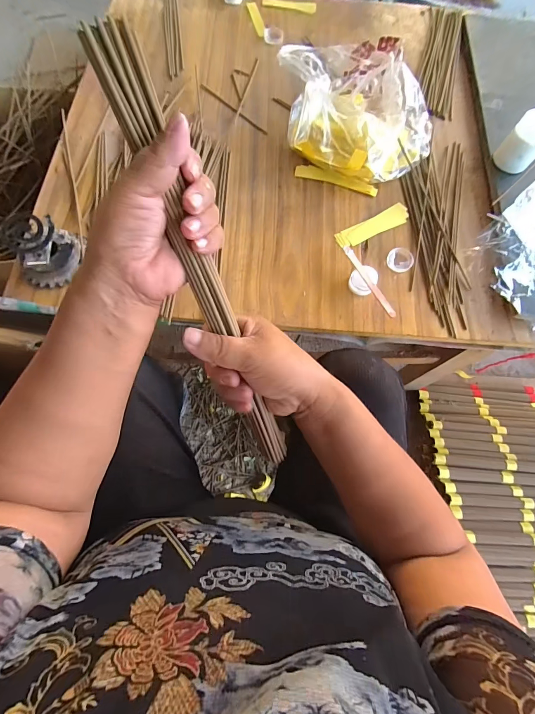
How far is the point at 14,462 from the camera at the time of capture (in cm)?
21.7

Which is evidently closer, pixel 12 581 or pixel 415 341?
pixel 12 581

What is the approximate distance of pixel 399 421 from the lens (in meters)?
0.406

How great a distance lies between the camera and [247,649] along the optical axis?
0.166 metres

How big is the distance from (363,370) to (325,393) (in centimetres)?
16.2

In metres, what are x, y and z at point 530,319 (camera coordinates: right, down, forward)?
(0.366, -0.052, 0.452)

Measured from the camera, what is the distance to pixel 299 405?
26.9 centimetres

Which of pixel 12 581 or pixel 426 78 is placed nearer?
pixel 12 581

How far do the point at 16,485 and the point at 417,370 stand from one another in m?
0.683

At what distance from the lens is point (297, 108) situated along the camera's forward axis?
545 millimetres

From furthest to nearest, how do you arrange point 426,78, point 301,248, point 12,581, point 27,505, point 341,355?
point 426,78
point 301,248
point 341,355
point 27,505
point 12,581

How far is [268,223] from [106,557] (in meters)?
0.453

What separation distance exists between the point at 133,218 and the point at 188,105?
19.62 inches

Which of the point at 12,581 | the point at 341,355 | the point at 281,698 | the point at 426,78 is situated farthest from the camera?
the point at 426,78

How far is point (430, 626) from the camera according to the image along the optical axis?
0.211 meters

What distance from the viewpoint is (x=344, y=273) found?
1.575ft

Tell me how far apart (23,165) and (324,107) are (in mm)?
556

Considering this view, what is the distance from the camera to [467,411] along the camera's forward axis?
78.2 cm

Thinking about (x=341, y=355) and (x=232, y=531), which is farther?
(x=341, y=355)

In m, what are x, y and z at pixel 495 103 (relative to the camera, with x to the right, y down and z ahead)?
(0.409, -0.454, 0.582)

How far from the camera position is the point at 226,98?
1.881ft

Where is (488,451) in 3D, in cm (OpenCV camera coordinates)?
(48.1, 20.5, 70.7)

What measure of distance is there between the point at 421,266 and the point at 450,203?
0.135 metres
